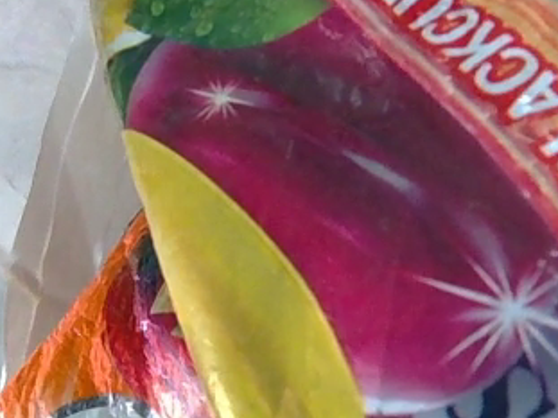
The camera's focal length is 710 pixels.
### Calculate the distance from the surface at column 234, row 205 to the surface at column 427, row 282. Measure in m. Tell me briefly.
Around 0.021m.

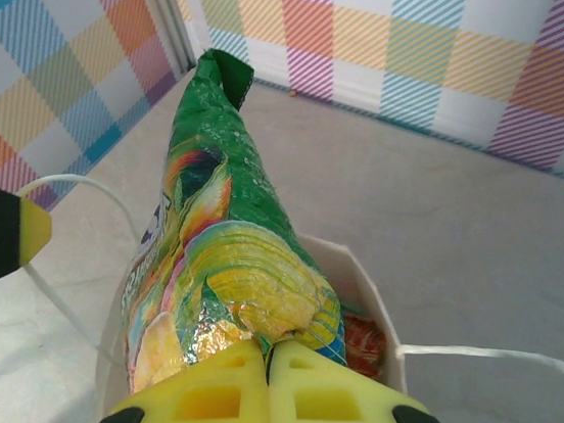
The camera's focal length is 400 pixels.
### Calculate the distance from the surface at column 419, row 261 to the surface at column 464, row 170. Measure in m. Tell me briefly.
Around 0.169m.

